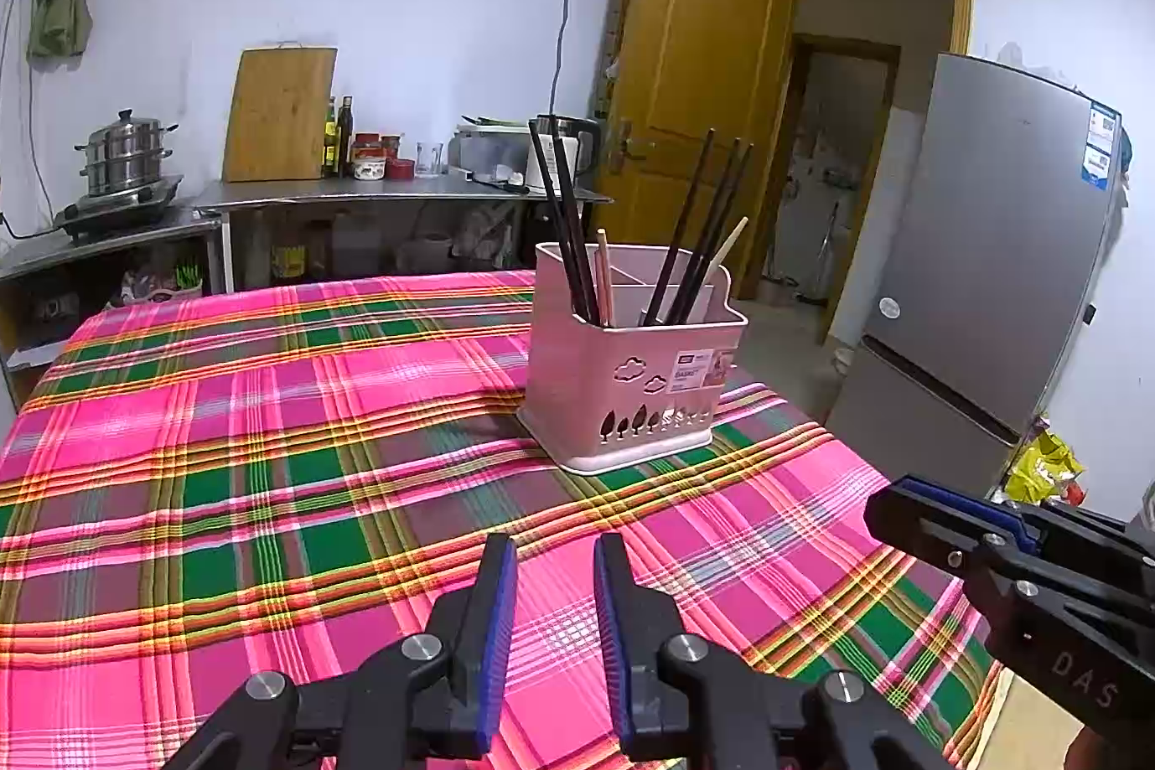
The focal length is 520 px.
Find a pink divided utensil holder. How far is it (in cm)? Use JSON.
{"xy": [629, 394], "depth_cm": 35.2}
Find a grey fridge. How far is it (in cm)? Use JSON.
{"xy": [935, 356], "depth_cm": 94.9}
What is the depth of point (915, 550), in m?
0.13
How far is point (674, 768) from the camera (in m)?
0.19
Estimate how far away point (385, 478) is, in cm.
32.9
